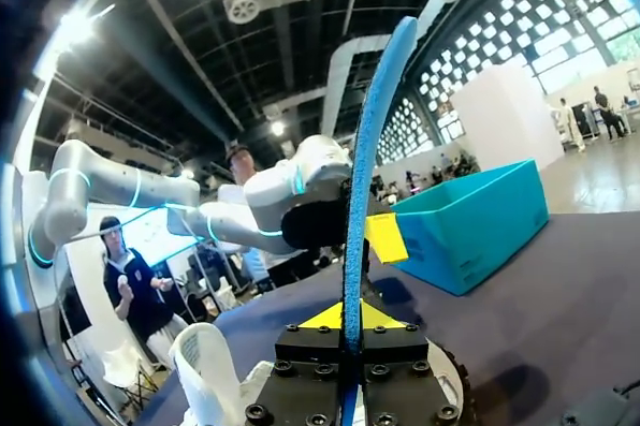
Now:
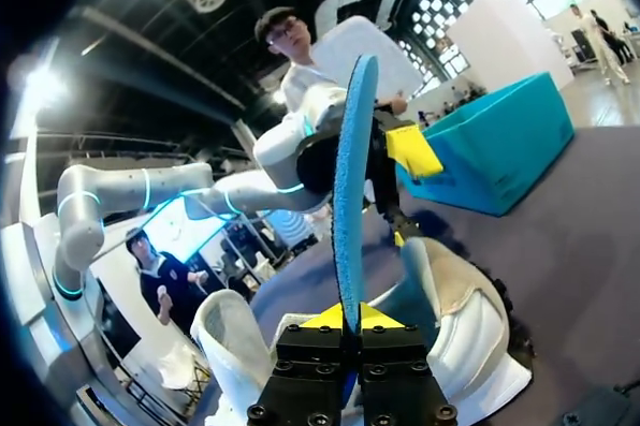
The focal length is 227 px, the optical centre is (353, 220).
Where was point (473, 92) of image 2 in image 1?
[462, 160]
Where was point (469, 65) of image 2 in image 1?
[465, 133]
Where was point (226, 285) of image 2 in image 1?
[184, 302]
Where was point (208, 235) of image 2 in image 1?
[179, 248]
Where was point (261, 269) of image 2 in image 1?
[222, 295]
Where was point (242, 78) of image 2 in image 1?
[248, 100]
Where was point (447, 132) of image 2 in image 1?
[423, 214]
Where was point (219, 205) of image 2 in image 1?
[200, 228]
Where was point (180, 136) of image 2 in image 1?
[177, 139]
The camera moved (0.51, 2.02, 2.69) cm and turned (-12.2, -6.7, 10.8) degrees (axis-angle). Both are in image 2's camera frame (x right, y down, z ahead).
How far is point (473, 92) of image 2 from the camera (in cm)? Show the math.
In image 1: (462, 160)
Lens distortion: too large to triangulate
Estimated depth ≈ 522.6 cm
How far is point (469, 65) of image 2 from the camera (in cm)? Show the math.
In image 1: (465, 133)
Lens distortion: too large to triangulate
Estimated depth ≈ 442.9 cm
